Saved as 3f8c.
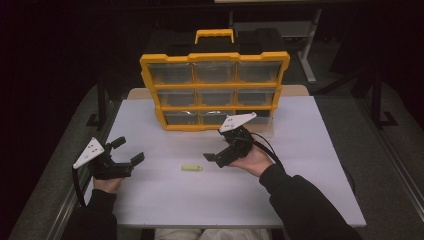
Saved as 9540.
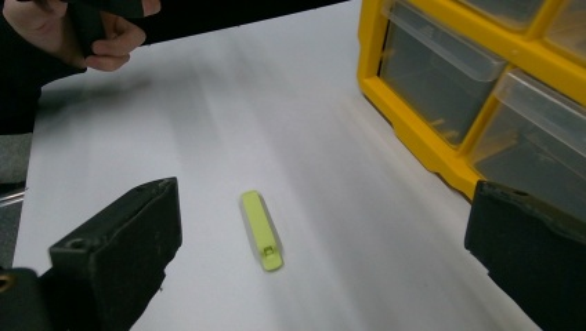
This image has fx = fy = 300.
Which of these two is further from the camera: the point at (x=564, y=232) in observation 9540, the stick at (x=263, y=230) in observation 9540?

stick at (x=263, y=230) in observation 9540

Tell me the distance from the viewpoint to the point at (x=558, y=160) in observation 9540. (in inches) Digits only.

6.7

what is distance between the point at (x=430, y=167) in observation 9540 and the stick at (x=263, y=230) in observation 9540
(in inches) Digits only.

5.9

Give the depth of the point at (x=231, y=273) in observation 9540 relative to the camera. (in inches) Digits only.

8.2

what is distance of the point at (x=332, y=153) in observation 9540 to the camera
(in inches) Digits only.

10.8

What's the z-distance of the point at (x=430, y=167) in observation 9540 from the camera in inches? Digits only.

9.9

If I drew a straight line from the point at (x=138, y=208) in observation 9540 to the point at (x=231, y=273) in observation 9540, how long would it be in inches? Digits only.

5.9

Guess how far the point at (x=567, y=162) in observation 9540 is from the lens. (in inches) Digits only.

6.5

